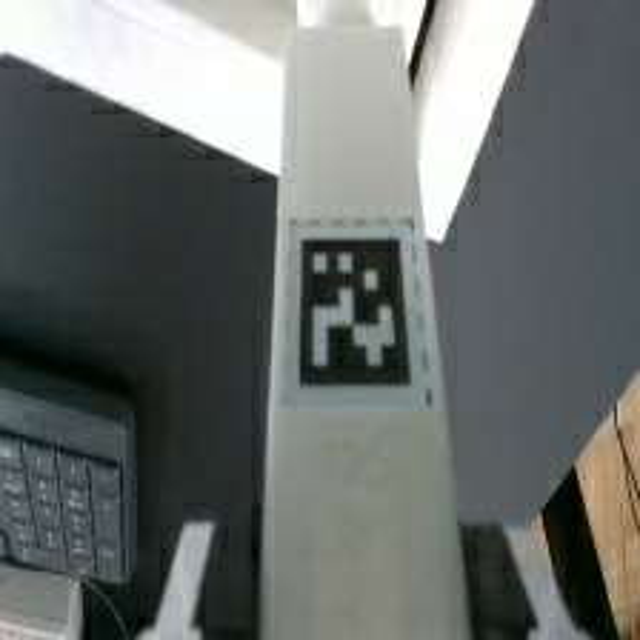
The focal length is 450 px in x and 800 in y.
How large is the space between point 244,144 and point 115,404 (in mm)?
147

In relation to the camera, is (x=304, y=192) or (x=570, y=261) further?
(x=570, y=261)

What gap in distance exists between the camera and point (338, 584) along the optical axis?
69 millimetres

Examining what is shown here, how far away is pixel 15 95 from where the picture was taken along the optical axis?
0.639 ft

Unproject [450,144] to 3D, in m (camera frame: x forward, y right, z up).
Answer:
(0.174, 0.048, 0.037)

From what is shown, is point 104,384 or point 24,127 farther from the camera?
point 104,384

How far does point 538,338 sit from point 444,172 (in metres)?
0.114

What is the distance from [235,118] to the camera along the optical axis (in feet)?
0.541

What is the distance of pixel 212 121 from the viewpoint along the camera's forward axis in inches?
6.51

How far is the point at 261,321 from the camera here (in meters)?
0.249

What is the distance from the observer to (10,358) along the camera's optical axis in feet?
0.843

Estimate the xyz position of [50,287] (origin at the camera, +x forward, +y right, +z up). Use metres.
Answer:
(0.239, -0.145, 0.008)

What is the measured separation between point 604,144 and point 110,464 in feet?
0.929

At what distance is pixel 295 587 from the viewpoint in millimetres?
68

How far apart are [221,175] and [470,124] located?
11.1 cm

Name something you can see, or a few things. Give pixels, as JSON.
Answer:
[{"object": "upright leg", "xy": [358, 315]}]

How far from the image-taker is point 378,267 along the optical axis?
0.285 ft
